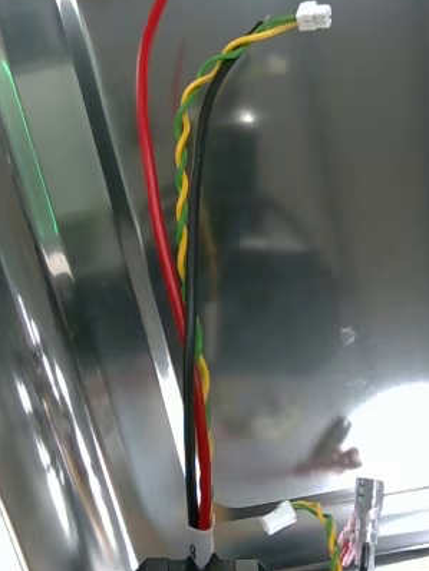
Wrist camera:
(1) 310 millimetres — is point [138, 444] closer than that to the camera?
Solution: Yes
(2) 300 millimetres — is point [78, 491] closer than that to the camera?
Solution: Yes
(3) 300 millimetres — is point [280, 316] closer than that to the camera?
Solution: Yes
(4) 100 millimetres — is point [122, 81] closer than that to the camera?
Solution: No
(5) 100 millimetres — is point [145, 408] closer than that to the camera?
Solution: No
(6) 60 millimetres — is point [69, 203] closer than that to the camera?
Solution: No
